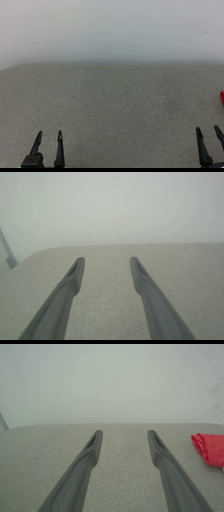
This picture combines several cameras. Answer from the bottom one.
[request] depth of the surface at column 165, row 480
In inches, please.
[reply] In camera coordinates, the surface at column 165, row 480 has a depth of 2.7 in.
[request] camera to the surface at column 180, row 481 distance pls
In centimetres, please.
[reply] The estimated depth of the surface at column 180, row 481 from the camera is 6.0 cm.
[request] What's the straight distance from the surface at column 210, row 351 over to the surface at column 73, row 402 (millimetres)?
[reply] Between the surface at column 210, row 351 and the surface at column 73, row 402, the distance is 756 mm.
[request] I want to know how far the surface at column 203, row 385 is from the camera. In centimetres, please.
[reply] The surface at column 203, row 385 sits 50.1 cm from the camera.
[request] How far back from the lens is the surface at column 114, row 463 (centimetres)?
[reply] Relative to the camera, the surface at column 114, row 463 sits at a depth of 28.5 cm.
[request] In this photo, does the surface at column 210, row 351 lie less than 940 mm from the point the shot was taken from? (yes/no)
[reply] Yes.
